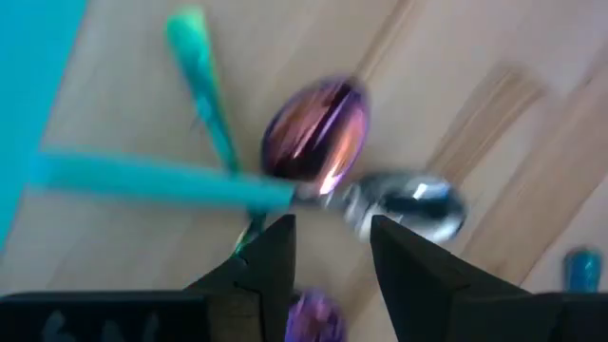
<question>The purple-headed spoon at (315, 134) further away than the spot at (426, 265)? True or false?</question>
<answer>True.</answer>
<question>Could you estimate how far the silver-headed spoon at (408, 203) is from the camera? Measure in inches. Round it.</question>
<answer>Its depth is about 6 in.</answer>
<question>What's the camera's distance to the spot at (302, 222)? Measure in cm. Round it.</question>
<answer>Close to 17 cm.</answer>
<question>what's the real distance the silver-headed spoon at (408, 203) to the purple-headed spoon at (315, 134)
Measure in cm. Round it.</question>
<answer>Approximately 6 cm.</answer>
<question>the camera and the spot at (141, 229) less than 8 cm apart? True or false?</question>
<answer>False.</answer>
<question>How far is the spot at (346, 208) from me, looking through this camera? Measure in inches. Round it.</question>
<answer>Approximately 6 in.</answer>
